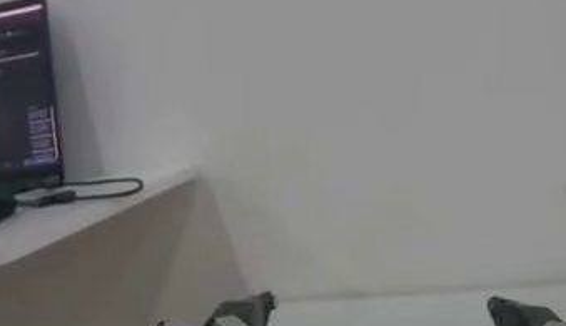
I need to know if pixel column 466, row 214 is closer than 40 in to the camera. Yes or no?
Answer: yes
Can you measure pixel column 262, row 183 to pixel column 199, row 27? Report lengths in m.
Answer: 0.225
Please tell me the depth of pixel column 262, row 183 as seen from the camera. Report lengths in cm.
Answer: 75.8
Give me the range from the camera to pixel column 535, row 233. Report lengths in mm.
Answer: 637
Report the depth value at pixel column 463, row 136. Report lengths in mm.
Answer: 654
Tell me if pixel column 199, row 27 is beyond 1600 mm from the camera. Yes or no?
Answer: no
